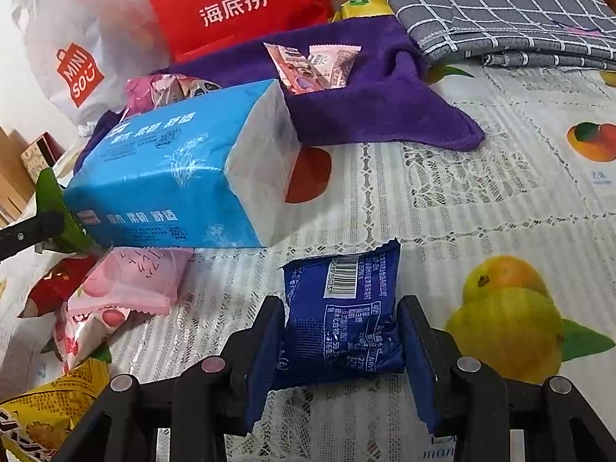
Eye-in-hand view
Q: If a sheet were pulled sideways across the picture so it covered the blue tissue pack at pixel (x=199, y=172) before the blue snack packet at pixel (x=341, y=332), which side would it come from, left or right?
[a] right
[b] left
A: [b] left
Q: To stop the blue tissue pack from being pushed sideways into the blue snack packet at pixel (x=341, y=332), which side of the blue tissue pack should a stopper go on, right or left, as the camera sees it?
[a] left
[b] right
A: [b] right
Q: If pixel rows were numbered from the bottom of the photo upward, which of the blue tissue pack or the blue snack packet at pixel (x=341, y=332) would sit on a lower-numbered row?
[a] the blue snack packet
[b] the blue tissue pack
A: [a] the blue snack packet
